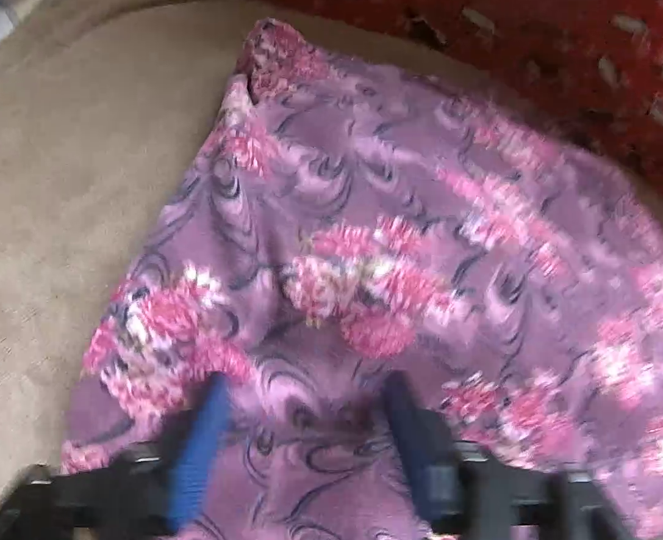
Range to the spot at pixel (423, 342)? Roughly 13.8 cm.
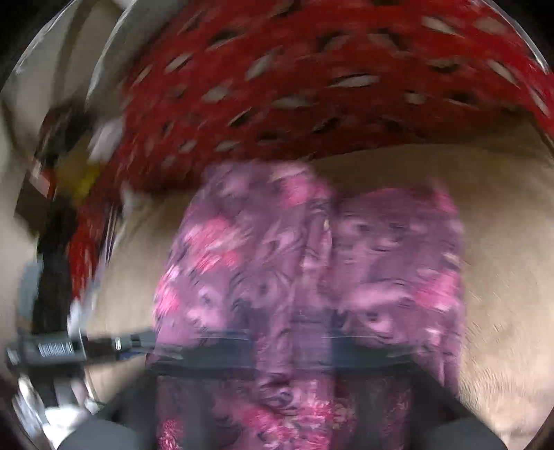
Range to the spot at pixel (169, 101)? Roughly 25.6 cm.
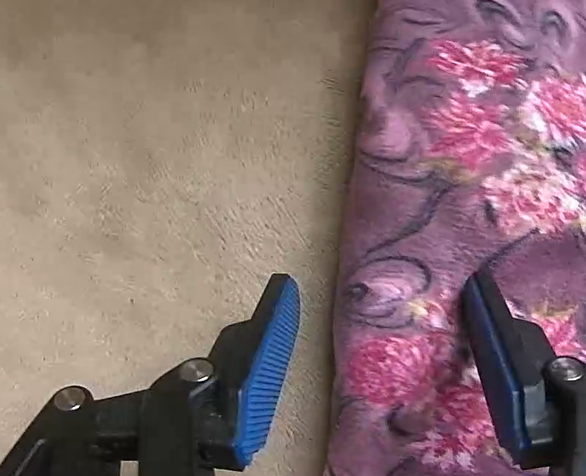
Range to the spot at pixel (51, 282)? Roughly 14.6 cm.
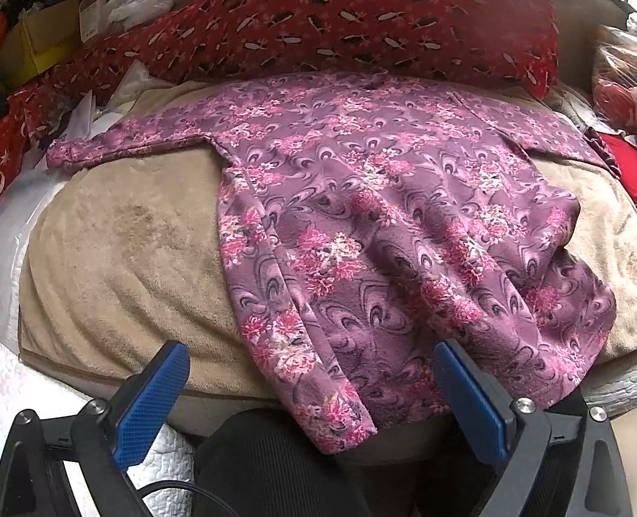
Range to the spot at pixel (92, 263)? Roughly 23.7 cm.
